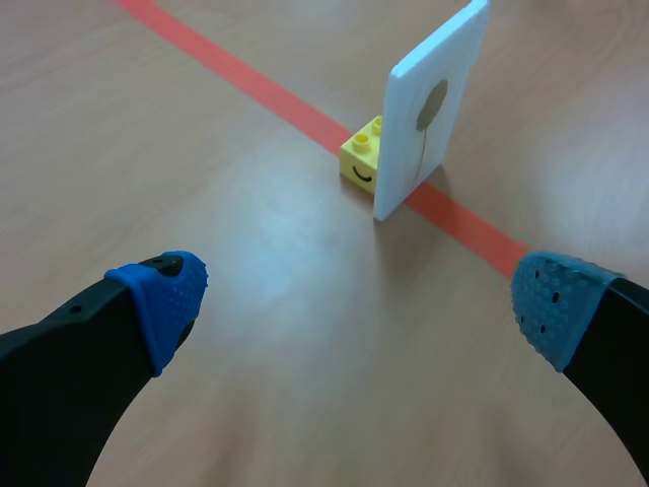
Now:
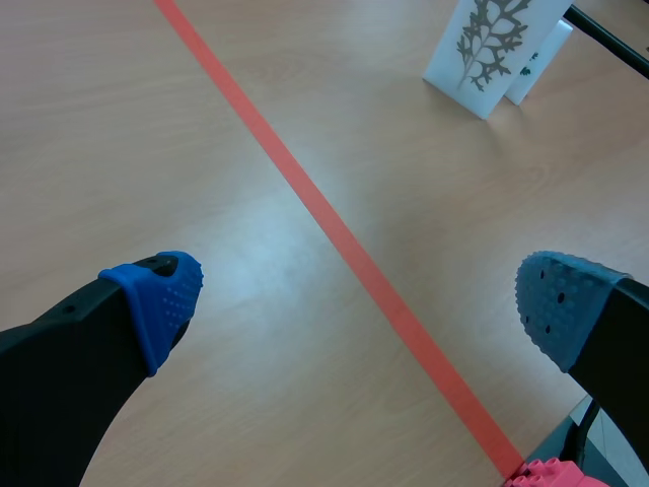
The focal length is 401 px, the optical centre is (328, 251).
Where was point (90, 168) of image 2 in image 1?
[9, 185]
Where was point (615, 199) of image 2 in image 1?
out of view
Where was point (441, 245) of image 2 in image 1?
[532, 146]
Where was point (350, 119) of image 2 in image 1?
[346, 22]
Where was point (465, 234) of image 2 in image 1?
[560, 123]
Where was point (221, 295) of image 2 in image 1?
[243, 311]
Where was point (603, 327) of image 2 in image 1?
on the gripper
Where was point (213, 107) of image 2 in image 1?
[159, 58]
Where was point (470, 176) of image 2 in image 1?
[532, 46]
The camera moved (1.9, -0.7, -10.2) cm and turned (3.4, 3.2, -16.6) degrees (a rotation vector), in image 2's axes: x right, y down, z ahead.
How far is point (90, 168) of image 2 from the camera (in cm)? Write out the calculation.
In image 1: (9, 185)
Lens distortion: small
Without the rotation = (9, 185) rotated by (-3.4, -3.2, 16.6) degrees = (7, 112)
Disparity in x = 7 - 90 = -83 px
Pixels from centre = 7 - 328 = -321 px
Depth = (focal length * move right - pixels from centre * move ahead) / disparity = (401 * 1.9 - (-321) * (-10.2)) / (-83) = (761.9 - 3274.2) / (-83) = -2512.3 / (-83) = 30.3 cm
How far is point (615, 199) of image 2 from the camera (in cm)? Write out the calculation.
In image 1: out of view, so can't triangulate
Estimated depth ~ 42.0 cm
